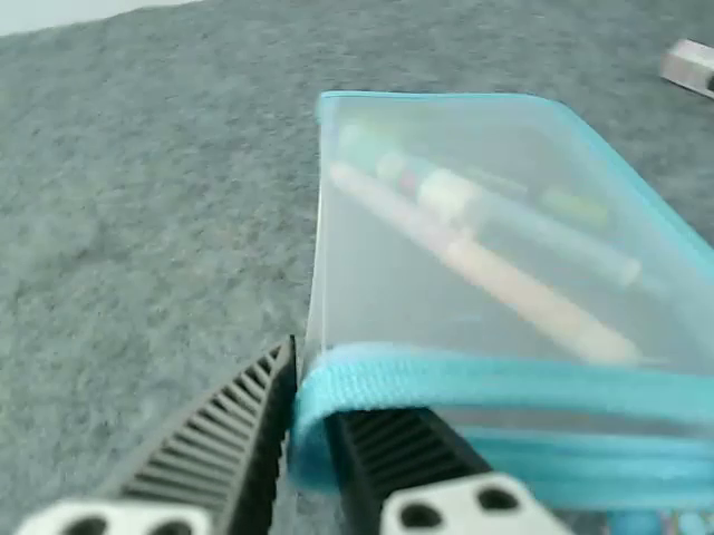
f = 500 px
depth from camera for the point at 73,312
roughly 9.5 inches
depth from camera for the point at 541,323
roughly 7.6 inches
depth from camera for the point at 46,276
roughly 10.1 inches
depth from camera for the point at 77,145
roughly 12.6 inches
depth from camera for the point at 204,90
roughly 13.5 inches
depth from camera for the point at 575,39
roughly 12.9 inches
